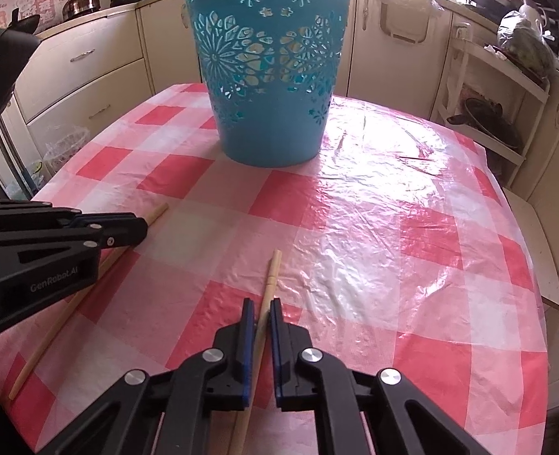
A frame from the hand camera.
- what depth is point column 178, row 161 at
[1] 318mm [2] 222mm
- 2
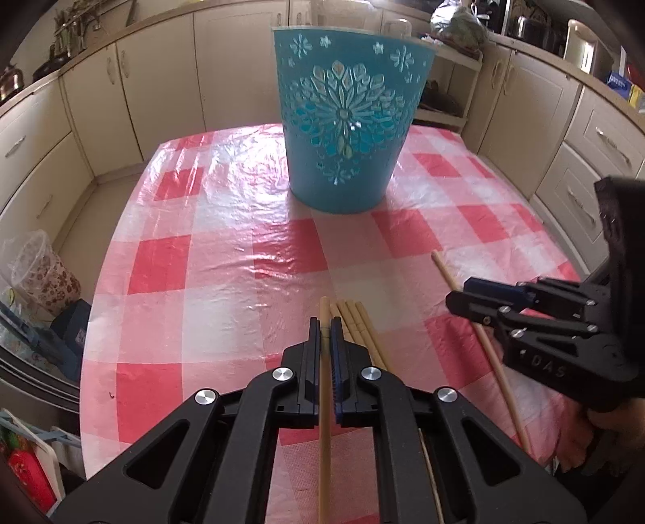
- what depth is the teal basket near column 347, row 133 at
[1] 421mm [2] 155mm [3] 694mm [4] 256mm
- 2
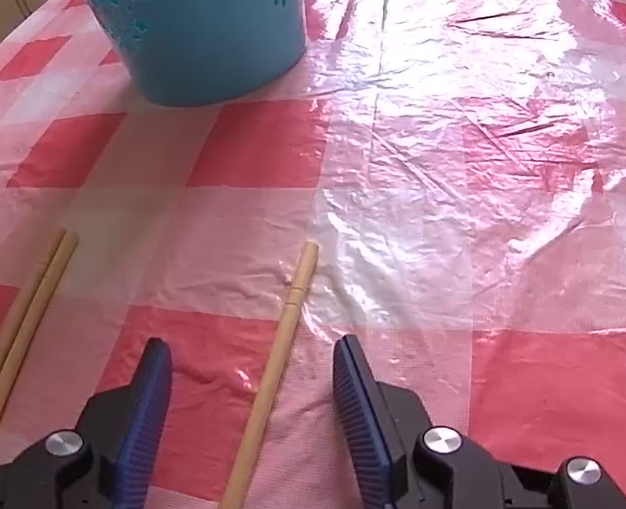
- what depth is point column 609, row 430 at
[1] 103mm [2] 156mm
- 1
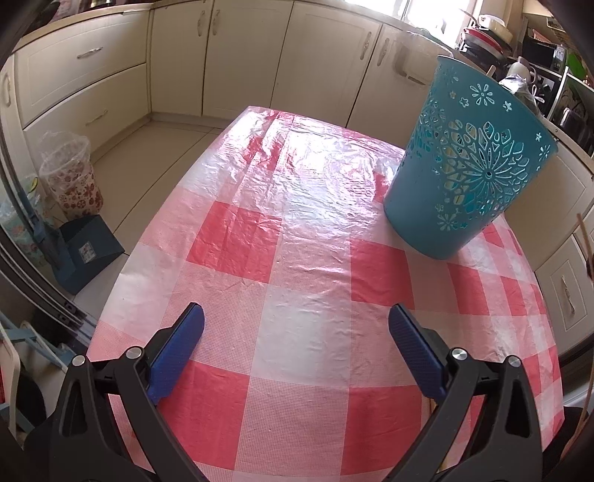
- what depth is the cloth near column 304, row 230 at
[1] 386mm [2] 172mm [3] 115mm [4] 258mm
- 2
